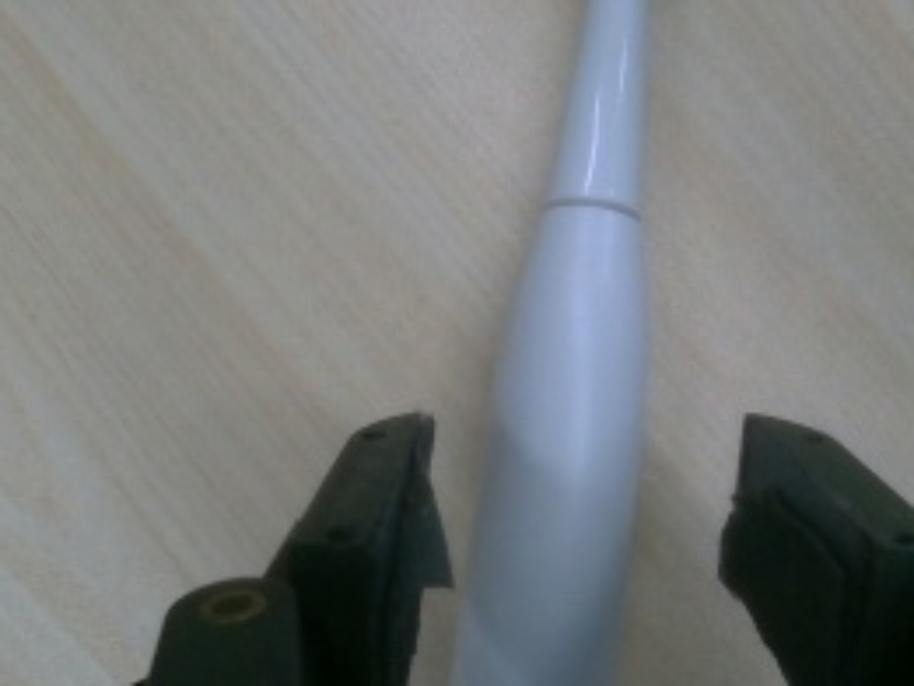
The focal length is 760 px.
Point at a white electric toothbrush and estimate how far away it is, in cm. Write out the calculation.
Position in the image: (562, 491)
Edges: (492, 413), (641, 432)
Size in the image = √((641 − 492)² + (432 − 413)²) = 150 px
Real size ≈ 2.4 cm
Distance = focal length × real size / size in the image = 760 × 2.4 / 150 = 12.2 cm
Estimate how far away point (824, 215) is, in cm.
13.6
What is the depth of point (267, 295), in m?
0.13
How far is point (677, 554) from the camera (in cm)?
13.4
